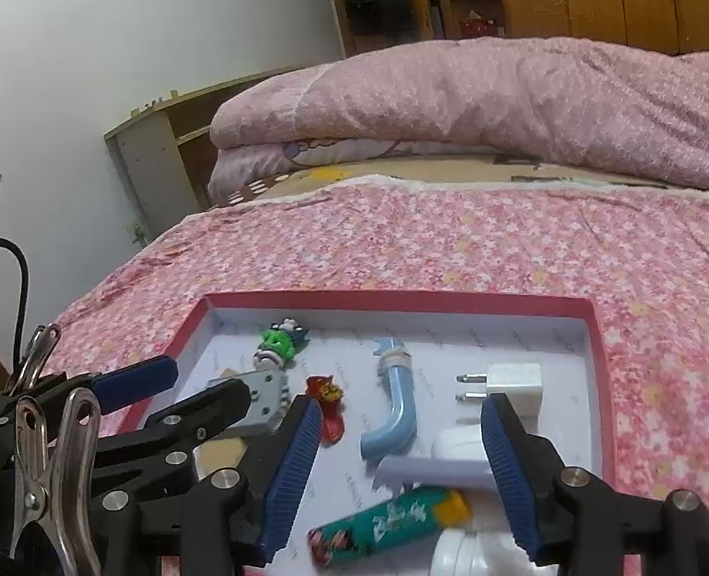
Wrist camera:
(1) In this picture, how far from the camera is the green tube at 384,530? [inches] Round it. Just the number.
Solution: 6
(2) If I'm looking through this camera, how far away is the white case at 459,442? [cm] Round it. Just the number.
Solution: 16
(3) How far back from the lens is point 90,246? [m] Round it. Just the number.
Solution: 1.29
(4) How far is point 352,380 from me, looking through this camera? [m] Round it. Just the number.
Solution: 0.23
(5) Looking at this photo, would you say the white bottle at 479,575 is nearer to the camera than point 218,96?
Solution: yes
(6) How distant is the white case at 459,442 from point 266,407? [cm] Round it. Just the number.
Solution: 11
